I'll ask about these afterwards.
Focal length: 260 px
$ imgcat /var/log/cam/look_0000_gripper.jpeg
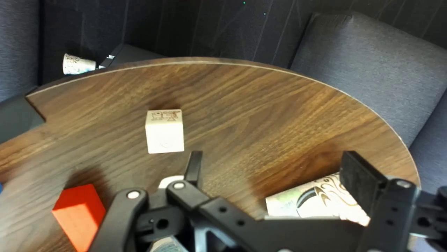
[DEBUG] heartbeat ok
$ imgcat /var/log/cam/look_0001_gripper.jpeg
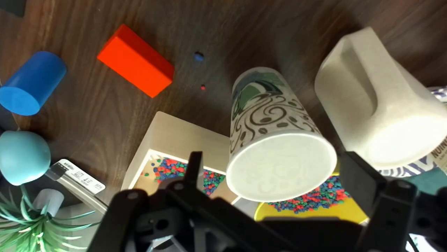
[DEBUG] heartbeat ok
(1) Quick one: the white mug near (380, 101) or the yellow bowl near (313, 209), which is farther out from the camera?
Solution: the yellow bowl
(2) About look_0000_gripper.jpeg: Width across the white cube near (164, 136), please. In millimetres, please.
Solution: 31 mm
